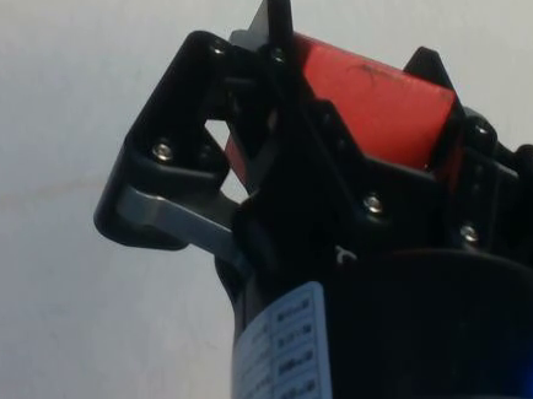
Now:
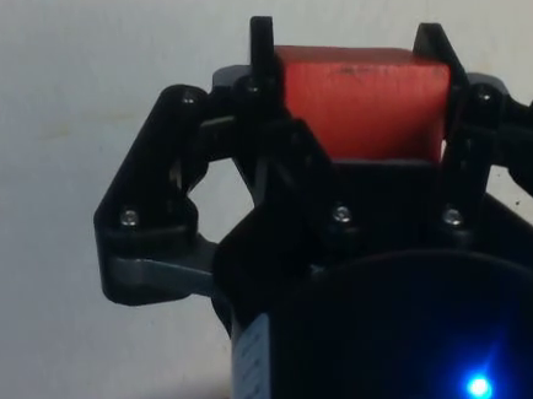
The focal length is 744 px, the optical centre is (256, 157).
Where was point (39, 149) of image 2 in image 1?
out of view
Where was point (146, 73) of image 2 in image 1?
[26, 160]
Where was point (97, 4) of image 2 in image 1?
out of view
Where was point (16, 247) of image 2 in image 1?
out of view
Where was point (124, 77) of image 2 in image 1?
[5, 167]
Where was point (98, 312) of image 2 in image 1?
[6, 395]
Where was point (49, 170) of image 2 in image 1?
out of view
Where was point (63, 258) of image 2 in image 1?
out of view
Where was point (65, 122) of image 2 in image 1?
out of view
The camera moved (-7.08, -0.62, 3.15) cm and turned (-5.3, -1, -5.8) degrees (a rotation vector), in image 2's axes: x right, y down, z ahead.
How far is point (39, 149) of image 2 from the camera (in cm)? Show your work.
In image 1: out of view, so can't triangulate
Estimated depth: about 45.4 cm
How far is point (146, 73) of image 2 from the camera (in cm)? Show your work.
In image 1: (26, 160)
Lens distortion: small
Corrected for the turn = (26, 160) rotated by (5.3, 1, 5.8) degrees = (43, 69)
Parallax in x = 43 - 146 = -103 px
Pixels from centre = 43 - 256 = -213 px
Depth = (focal length * move right - pixels from centre * move ahead) / parallax = (744 * (-7.08) - (-213) * 3.15) / (-103) = (-5267.52 - (-670.95)) / (-103) = -4596.57 / (-103) = 44.6 cm
